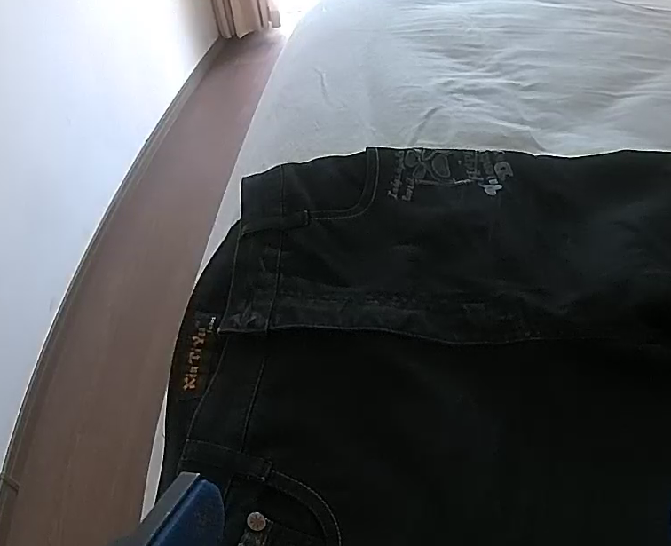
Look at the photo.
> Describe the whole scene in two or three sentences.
A pair of black pants with a printed design near one pocket is laid out on a bed with a white sheet. To the left there is a strip of reddish-brown floor and a white wall, with a beige curtain at the top. Part of a blue and grey gripper shows at the bottom edge.
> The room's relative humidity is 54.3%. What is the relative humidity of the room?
54.3%
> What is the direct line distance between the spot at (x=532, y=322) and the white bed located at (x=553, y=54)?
Around 57.2 cm.
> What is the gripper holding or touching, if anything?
Nothing held; it's by the pants' waistband
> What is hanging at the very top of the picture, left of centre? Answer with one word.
Curtain
